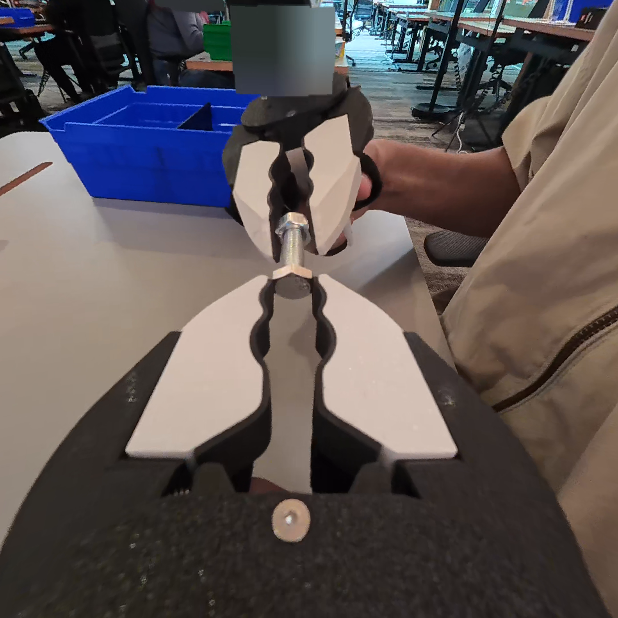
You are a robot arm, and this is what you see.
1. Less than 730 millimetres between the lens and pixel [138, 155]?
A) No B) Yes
B
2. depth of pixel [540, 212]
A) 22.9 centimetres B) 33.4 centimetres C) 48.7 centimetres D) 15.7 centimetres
A
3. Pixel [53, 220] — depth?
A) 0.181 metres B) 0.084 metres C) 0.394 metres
C
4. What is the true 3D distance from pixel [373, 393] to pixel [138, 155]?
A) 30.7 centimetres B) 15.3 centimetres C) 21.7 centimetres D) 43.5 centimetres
D
